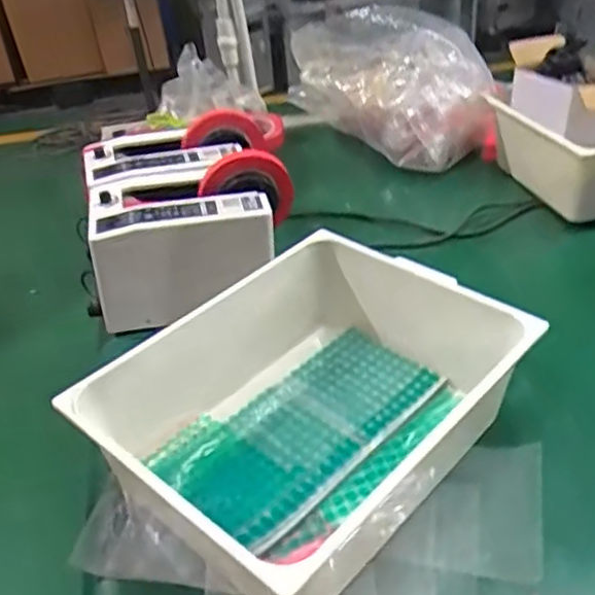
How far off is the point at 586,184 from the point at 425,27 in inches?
15.16

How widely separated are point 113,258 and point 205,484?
0.990ft

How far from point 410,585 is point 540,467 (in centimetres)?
17.0

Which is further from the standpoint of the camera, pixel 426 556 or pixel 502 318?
pixel 502 318

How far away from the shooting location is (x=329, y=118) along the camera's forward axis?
132.1 cm

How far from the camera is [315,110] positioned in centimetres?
130.5

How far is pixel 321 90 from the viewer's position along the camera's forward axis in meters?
1.23

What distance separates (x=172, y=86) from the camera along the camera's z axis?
109.8 centimetres

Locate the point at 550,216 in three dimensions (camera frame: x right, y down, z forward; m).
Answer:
(0.377, -0.121, 1.023)

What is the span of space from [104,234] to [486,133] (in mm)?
685

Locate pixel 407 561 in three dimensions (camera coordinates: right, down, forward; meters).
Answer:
(0.092, 0.222, 0.578)

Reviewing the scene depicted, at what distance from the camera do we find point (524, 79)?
1.02 m

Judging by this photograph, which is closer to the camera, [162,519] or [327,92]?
[162,519]

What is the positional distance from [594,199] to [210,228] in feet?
1.81

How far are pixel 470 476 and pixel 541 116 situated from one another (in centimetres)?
60.1

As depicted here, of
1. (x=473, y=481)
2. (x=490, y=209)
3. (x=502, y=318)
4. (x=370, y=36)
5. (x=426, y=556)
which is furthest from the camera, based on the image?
(x=370, y=36)

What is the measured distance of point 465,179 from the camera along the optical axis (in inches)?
45.69

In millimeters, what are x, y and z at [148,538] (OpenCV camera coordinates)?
(-134, 217, 622)

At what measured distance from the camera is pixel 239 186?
82.4cm

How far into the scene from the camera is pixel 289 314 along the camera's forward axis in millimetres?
769

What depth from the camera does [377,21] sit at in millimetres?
1144

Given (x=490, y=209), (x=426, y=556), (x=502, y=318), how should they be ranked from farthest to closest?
(x=490, y=209) > (x=502, y=318) > (x=426, y=556)

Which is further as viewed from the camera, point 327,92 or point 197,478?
point 327,92
